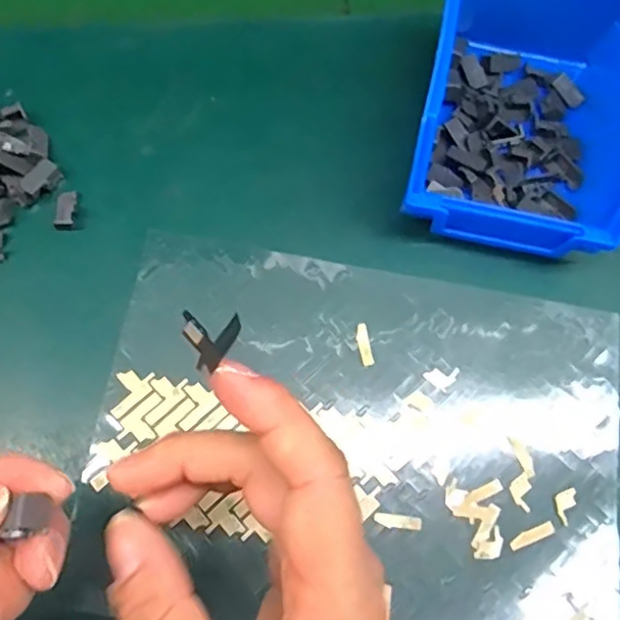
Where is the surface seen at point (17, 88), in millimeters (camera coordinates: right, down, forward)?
(-167, -127, 356)

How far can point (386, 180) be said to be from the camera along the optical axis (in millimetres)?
352

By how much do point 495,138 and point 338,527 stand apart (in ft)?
0.838

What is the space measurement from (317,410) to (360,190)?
12.4 cm

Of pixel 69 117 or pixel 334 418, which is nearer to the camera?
pixel 334 418

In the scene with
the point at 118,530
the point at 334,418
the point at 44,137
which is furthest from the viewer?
the point at 44,137

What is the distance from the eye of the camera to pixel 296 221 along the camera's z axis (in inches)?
13.52

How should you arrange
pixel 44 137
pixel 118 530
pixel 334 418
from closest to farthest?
pixel 118 530 < pixel 334 418 < pixel 44 137

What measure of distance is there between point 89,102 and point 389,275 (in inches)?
7.77

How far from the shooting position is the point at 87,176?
13.48 inches

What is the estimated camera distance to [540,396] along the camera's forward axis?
31.8 cm

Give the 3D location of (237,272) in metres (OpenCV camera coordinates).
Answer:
(-0.038, -0.020, 0.333)

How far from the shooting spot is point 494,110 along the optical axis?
35.1 centimetres

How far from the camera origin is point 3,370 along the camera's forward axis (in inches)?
12.42

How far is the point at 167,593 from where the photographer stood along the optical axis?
160mm

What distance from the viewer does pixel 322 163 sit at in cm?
35.2

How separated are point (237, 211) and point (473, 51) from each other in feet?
0.545

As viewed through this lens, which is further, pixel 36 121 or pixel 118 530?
pixel 36 121

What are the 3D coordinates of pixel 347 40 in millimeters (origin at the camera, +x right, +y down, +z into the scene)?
(22, -159, 368)

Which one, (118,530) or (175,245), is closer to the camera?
(118,530)

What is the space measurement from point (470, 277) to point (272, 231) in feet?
0.355

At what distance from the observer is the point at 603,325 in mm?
331

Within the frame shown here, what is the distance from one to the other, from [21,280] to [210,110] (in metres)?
0.139
